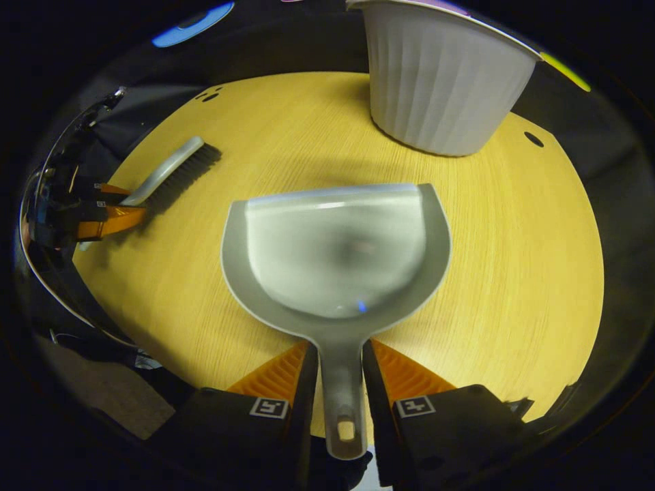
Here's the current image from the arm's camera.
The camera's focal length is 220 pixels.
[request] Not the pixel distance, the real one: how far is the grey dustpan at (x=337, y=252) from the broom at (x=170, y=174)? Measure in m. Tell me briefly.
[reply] The distance separating the grey dustpan at (x=337, y=252) and the broom at (x=170, y=174) is roughly 0.236 metres.
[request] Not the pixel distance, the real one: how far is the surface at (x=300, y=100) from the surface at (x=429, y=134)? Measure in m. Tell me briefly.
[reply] The distance separating the surface at (x=300, y=100) and the surface at (x=429, y=134) is roughly 0.254 metres.
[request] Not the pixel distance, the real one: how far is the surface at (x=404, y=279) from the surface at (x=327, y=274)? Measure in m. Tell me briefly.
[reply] The distance separating the surface at (x=404, y=279) and the surface at (x=327, y=274) is roughly 0.063 metres.
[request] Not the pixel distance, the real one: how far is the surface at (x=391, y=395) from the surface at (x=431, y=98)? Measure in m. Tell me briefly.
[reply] The distance separating the surface at (x=391, y=395) and the surface at (x=431, y=98) is roughly 0.269 metres.
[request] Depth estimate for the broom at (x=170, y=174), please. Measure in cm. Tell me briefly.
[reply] Looking through the camera, the broom at (x=170, y=174) is about 20.8 centimetres away.
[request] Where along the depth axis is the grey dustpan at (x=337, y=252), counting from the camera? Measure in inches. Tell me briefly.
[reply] The z-distance from the camera to the grey dustpan at (x=337, y=252) is 7.1 inches.
